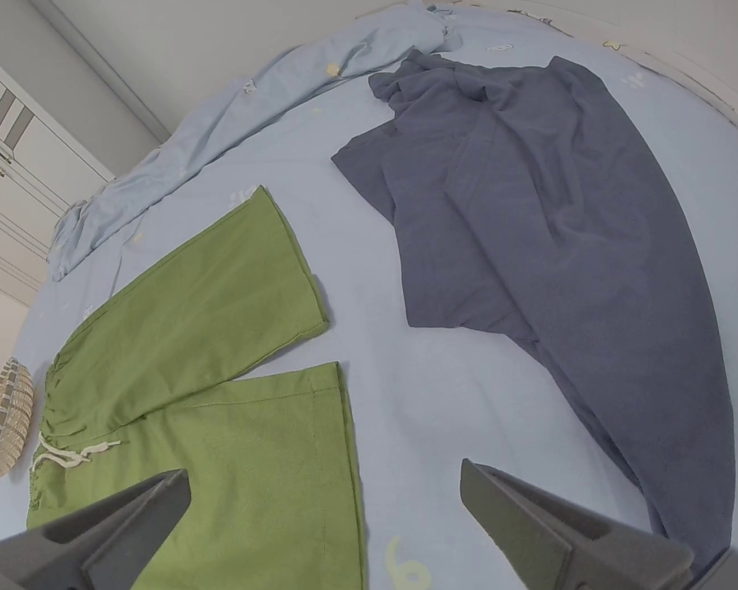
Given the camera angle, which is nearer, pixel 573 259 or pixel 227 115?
pixel 573 259

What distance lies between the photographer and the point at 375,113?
40.9 cm

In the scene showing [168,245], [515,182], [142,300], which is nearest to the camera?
[515,182]

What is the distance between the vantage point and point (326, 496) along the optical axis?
152mm

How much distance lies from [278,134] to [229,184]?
0.137 m

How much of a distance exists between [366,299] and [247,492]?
16.9cm

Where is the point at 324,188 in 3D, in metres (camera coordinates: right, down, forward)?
(-0.049, -0.127, 0.336)

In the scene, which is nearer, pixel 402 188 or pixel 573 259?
pixel 573 259

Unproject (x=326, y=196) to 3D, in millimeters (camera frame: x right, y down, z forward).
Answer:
(-46, -112, 324)

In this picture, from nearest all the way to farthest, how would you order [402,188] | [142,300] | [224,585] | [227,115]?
[224,585] < [402,188] < [142,300] < [227,115]

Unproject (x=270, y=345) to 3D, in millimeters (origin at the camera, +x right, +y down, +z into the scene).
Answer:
(-78, 40, 220)

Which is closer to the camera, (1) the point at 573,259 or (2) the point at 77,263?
(1) the point at 573,259

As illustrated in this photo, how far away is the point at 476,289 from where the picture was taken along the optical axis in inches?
7.71

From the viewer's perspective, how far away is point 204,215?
1.342ft

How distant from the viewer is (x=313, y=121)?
1.521 ft

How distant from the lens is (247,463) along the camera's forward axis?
17.4 centimetres

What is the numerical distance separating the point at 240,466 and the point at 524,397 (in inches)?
7.70

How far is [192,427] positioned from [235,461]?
57mm

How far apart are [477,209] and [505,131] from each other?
0.134m

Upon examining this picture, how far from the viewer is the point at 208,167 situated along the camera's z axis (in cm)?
52.5

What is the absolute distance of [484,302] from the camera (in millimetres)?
190

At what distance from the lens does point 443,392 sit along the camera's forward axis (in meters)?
0.176

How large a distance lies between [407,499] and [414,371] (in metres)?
0.079
